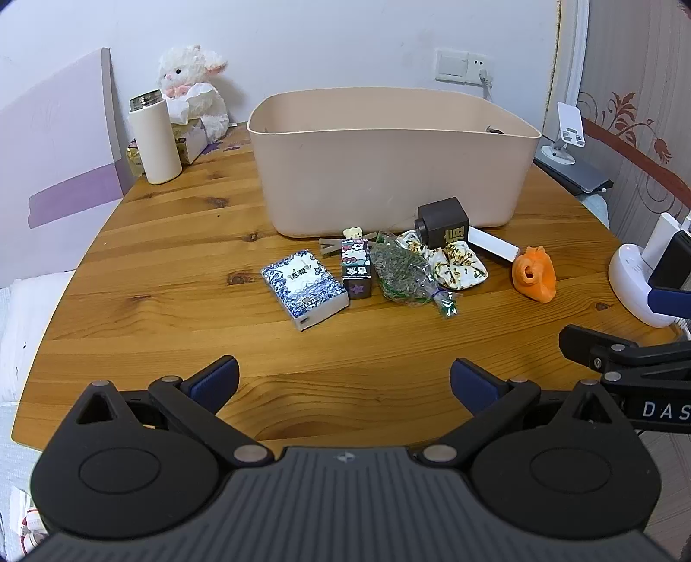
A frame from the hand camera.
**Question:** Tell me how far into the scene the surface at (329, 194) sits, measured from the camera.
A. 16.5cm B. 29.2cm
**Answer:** B

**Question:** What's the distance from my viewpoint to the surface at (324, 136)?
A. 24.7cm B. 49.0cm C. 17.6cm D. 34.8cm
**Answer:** A

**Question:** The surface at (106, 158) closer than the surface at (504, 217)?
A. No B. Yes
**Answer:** A

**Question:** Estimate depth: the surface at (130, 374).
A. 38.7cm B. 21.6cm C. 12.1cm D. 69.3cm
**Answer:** B

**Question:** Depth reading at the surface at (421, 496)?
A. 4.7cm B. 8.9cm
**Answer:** A

